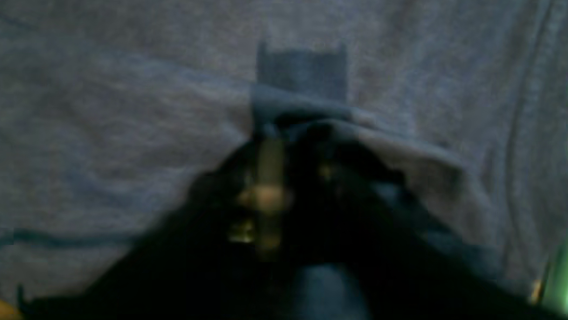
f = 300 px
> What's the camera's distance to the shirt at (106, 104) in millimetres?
Somewhere near 92 millimetres.
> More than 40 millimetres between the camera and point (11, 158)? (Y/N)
Y
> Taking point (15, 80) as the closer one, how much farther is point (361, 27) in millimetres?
I'd say 21 millimetres.
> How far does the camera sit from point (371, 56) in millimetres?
Looks like 111 millimetres.
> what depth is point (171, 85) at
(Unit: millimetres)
I'd say 94 millimetres.
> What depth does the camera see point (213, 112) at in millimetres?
97 millimetres or so.
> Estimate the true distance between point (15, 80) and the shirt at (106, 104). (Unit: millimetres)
Roughly 26 millimetres.
